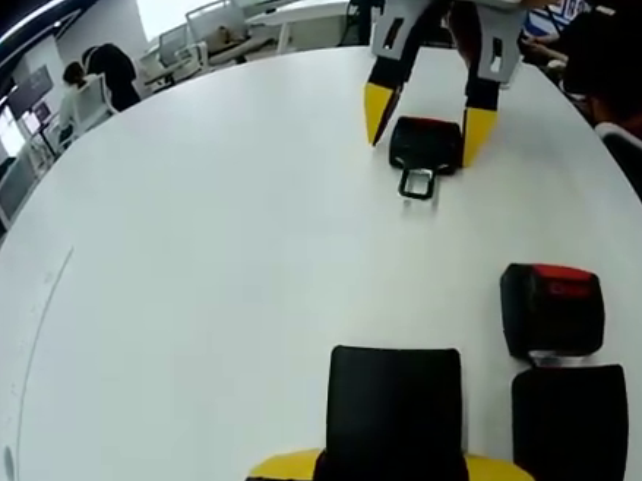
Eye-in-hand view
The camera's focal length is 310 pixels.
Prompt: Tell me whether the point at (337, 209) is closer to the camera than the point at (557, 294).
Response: No

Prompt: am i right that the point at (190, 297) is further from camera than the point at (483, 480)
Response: Yes

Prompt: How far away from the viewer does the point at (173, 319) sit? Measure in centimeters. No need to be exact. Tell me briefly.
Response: Estimated at 17 centimetres.

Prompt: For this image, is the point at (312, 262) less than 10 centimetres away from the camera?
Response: No

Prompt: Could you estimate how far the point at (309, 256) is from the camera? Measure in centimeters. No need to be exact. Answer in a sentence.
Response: That's 18 centimetres.

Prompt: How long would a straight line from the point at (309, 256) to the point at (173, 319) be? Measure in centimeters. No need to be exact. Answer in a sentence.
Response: I get 9 centimetres.

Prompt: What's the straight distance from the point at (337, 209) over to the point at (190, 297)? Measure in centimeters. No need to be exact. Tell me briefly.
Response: 11 centimetres or so.

